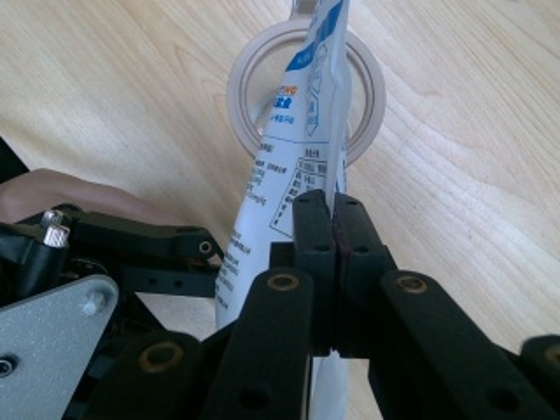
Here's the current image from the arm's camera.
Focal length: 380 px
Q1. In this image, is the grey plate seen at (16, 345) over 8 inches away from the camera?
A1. No

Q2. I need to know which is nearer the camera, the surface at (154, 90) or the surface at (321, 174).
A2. The surface at (321, 174)

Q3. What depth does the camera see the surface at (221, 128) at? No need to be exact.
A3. 11 inches

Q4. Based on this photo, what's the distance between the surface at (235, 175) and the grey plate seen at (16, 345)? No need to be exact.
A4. 7 inches

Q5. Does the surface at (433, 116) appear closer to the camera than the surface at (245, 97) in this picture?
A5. No

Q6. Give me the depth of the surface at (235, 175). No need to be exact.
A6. 11 inches

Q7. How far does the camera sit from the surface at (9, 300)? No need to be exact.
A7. 5 inches

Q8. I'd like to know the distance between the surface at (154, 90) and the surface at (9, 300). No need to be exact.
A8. 8 inches

